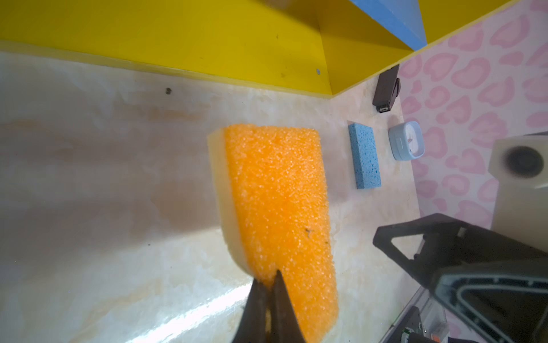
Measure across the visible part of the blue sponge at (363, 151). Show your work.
Real size ≈ 12.0 cm
Edge pixels: (360, 124), (369, 188)
Size in the image = sqrt((369 - 360)^2 + (188 - 124)^2) = 65 px
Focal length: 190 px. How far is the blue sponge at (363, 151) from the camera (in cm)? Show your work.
Distance from the camera = focal length * real size / size in the image = 190 * 12.0 / 65 = 35.1 cm
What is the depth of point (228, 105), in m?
0.222
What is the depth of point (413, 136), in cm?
51.0
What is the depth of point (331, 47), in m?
0.329
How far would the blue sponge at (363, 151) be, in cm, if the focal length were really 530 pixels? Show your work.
Distance from the camera = focal length * real size / size in the image = 530 * 12.0 / 65 = 97.8 cm
